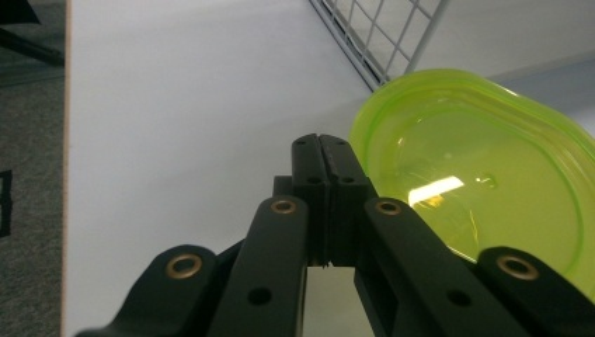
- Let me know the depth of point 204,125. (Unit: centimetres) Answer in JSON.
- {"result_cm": 17.9}
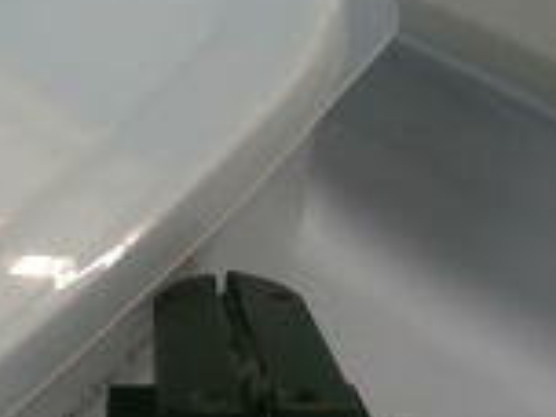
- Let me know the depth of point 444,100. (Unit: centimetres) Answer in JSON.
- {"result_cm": 18.0}
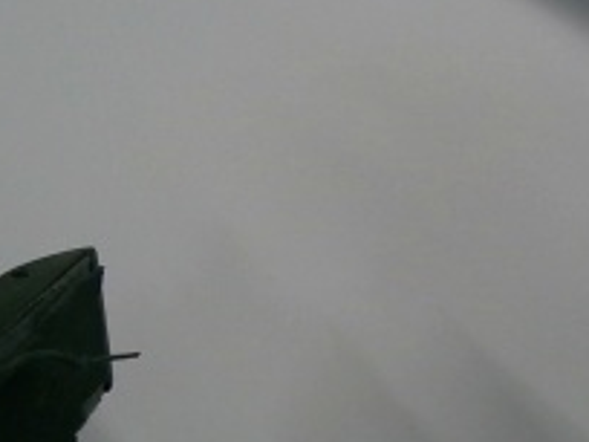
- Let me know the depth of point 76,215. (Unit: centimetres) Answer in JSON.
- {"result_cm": 17.0}
